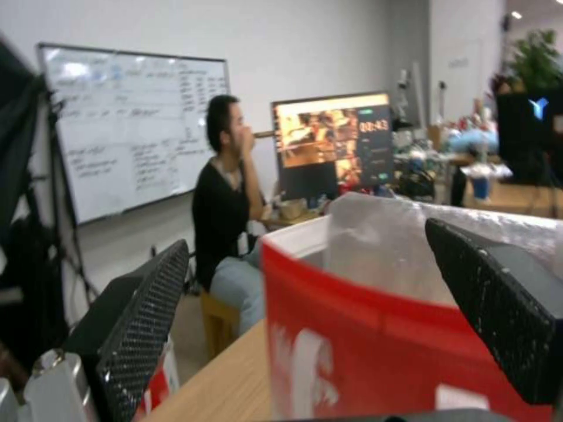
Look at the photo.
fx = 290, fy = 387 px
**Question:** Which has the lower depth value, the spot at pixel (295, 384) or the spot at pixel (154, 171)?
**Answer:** The spot at pixel (295, 384)

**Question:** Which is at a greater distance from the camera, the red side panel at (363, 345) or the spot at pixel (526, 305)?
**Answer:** The red side panel at (363, 345)

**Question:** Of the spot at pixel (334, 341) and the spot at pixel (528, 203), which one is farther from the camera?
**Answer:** The spot at pixel (528, 203)

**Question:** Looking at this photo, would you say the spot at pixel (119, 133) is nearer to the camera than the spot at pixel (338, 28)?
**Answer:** Yes

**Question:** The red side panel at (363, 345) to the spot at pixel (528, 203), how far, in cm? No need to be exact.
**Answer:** 148 cm

